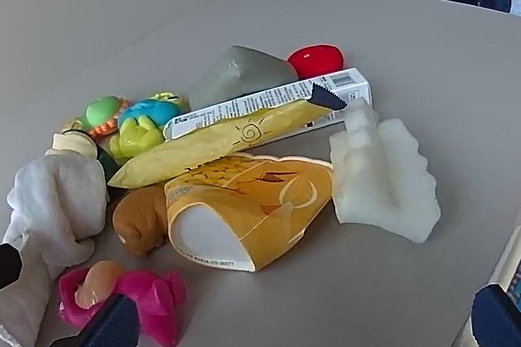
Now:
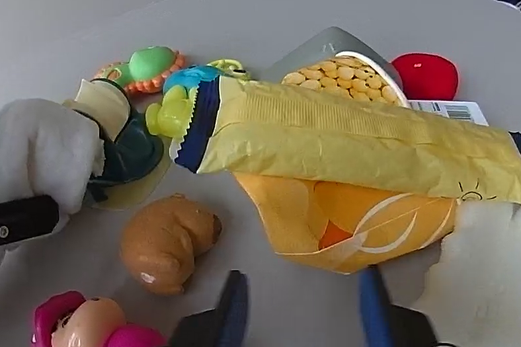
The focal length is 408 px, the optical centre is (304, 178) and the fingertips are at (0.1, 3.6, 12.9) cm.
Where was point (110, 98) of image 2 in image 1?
[82, 142]
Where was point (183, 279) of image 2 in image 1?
[144, 244]
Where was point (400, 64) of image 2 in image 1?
[294, 59]
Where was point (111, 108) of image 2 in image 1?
[86, 148]
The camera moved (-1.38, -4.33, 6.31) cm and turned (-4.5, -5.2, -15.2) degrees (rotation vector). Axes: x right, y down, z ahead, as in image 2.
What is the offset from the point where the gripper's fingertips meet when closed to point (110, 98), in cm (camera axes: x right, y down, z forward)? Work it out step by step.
Match in image 1: (82, 142)
Lens distortion: too large to triangulate
Estimated depth ~ 20.8 cm
Right of the camera ~ -10.9 cm
Down from the camera ~ -4.5 cm
From the fingertips = (right, down, depth) - fingertips = (-10.9, -4.5, 20.8) - (0.1, 3.6, 12.9) = (-11.0, -8.1, 7.9) cm
Between the fingers? no
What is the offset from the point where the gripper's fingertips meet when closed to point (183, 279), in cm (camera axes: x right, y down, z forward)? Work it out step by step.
Match in image 1: (144, 244)
Lens distortion: large, but it mostly cancels out here
With the camera's turn undone = (144, 244) rotated by (4.5, 5.2, 15.2) degrees = (179, 173)
Disparity in y = 173 - 279 = -106 px
Pixels from centre = 173 - 178 = -5 px
Depth = (focal length * move down - pixels from centre * move ahead) / disparity = (408 * (-4.33) - (-5) * 6.31) / (-106) = (-1766.64 - (-31.55)) / (-106) = -1735.09 / (-106) = 16.4 cm
Right of the camera ~ -5.1 cm
Down from the camera ~ 4.3 cm
From the fingertips = (right, down, depth) - fingertips = (-5.1, 4.3, 16.4) - (0.1, 3.6, 12.9) = (-5.2, 0.7, 3.5) cm
Between the fingers? no
